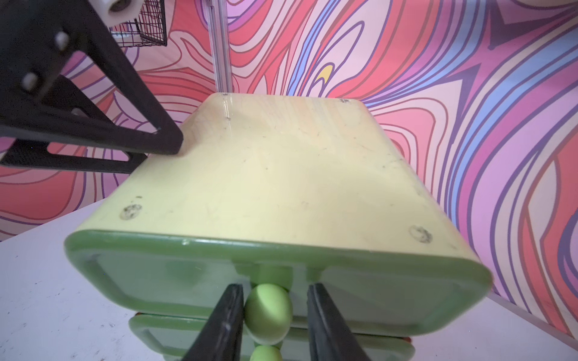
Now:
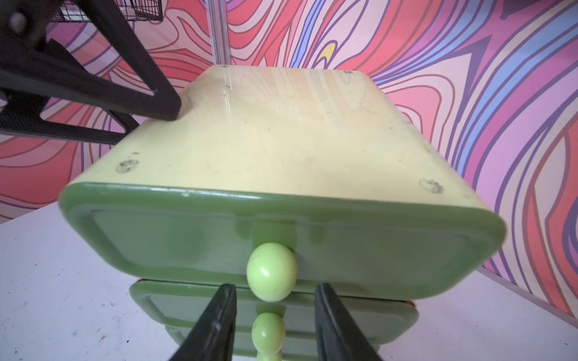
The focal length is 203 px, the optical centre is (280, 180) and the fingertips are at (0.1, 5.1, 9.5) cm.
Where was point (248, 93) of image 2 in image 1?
[247, 126]
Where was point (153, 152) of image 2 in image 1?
[156, 195]
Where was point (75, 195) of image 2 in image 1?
[80, 240]
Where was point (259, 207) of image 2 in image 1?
[256, 254]
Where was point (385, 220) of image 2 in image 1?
[375, 267]
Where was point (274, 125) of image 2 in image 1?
[272, 164]
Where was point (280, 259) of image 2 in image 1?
[276, 300]
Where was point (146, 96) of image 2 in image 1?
[149, 135]
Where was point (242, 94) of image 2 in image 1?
[242, 127]
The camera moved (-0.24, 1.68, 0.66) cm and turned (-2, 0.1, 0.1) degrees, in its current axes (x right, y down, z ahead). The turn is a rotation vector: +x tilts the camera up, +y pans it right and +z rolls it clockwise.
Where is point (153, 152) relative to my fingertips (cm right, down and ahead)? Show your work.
In image 1: (156, 195)
Lens distortion: small
Without the rotation = (156, 195) rotated by (2, -0.1, -0.1) degrees = (156, 188)
Parallax in y = 188 - 152 = 36 px
Pixels from centre = 188 - 180 = 8 px
Depth = (focal length × move down - pixels from centre × move ahead) / parallax = (203 × 1.68 - 8 × 0.66) / 36 = (341.04 - 5.28) / 36 = 335.76 / 36 = 9.3 cm
Right of the camera = (x - centre x) × depth / focal length = (153 - 280) × 9.3 / 203 = -5.8 cm
Down from the camera = (y - centre y) × depth / focal length = (152 - 180) × 9.3 / 203 = -1.3 cm
Offset = (right, down, depth) - fingertips = (-5.8, -1.3, 9.3) - (0.1, 5.1, 9.5) = (-5.9, -6.4, -0.2) cm
Would the fingertips close on that exact spot? no
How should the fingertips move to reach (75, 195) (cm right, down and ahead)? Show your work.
In image 1: (80, 240)
Lens distortion: small, but non-square pixels can throw off triangulation
Estimated depth ≈ 8.5 cm
Right of the camera = (x - centre x) × depth / focal length = (75 - 280) × 8.5 / 203 = -8.6 cm
Down from the camera = (y - centre y) × depth / focal length = (195 - 180) × 8.5 / 203 = 0.6 cm
Offset = (right, down, depth) - fingertips = (-8.6, 0.6, 8.5) - (0.1, 5.1, 9.5) = (-8.7, -4.5, -1.0) cm
Would the fingertips close on that exact spot? no
